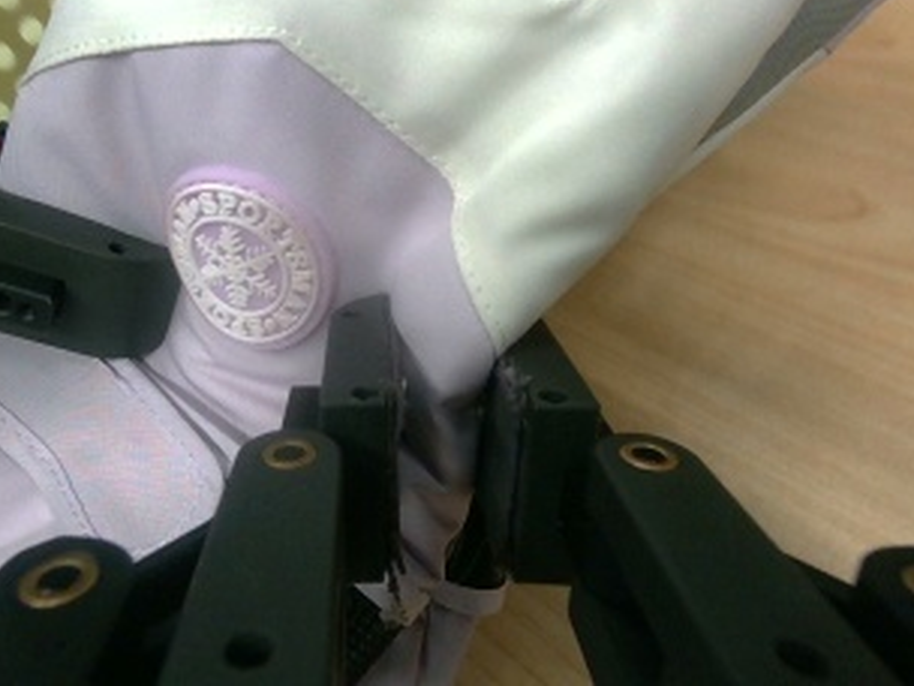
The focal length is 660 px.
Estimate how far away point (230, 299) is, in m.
0.095
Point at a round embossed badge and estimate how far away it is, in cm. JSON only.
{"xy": [245, 248], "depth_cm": 9.1}
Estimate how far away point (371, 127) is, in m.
0.084
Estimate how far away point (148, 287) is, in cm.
9.3
